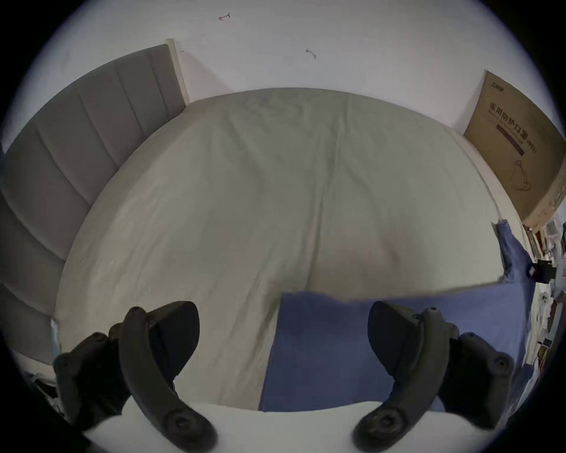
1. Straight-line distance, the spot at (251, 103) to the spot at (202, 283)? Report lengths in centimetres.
50.7 cm
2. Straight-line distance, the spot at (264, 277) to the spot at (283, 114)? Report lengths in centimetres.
37.4 cm
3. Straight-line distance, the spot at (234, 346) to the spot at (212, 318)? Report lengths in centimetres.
3.2 cm
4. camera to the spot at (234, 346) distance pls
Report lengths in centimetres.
11.5 cm
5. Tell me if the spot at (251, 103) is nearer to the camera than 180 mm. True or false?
False
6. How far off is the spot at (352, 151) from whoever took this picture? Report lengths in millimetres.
249 mm
